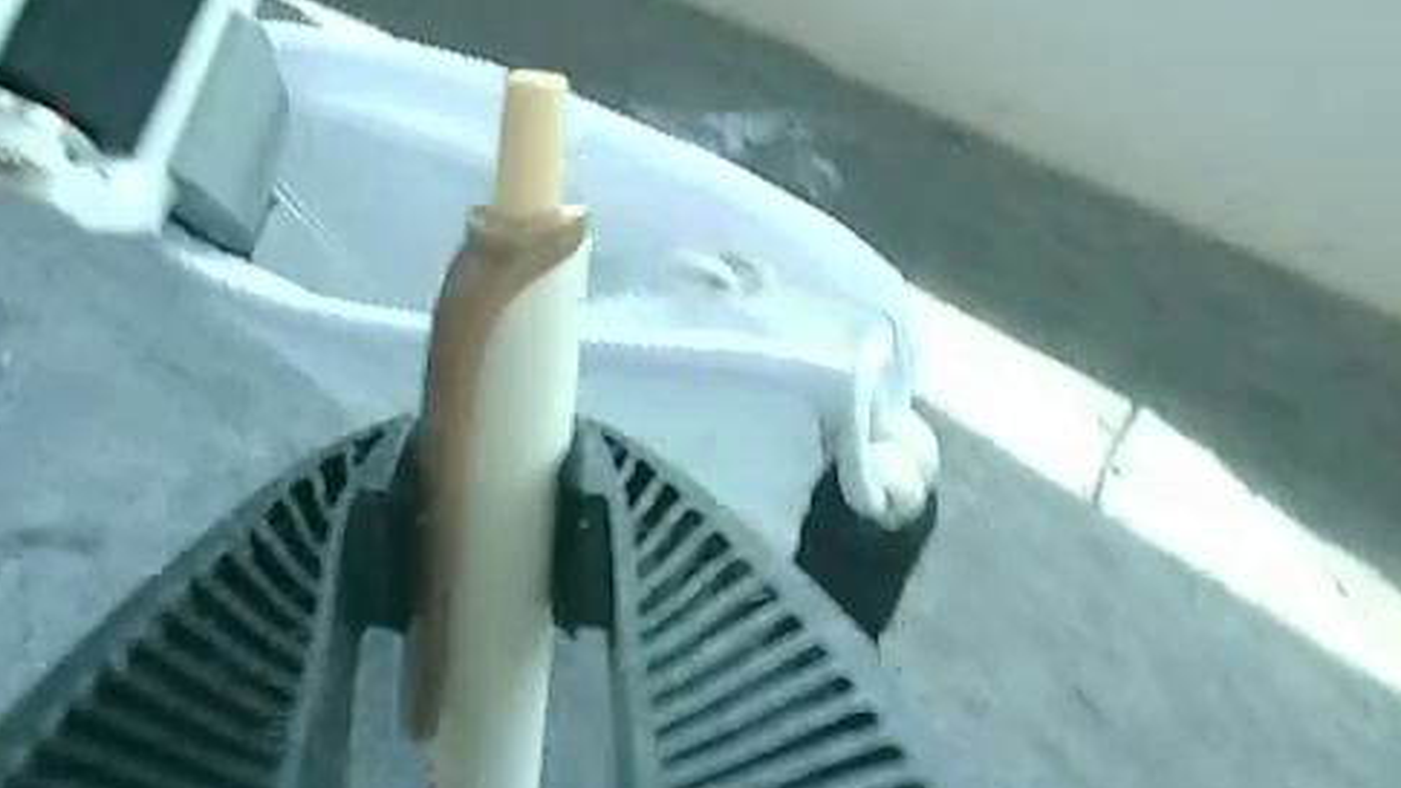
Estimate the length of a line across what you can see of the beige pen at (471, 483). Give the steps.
True span ≈ 1.2 cm
Opposite edges: (423, 479), (555, 490)
Apparent span = √((555 − 423)² + (490 − 479)²) = 132 px
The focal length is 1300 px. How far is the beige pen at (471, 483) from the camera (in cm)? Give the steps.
Depth = focal length × true span / apparent span = 1300 × 1.2 / 132 = 11.8 cm
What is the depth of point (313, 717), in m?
0.090
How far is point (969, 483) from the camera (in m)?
0.383
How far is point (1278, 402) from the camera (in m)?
0.412
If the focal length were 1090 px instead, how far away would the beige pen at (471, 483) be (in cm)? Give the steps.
Depth = focal length × true span / apparent span = 1090 × 1.2 / 132 = 9.9 cm
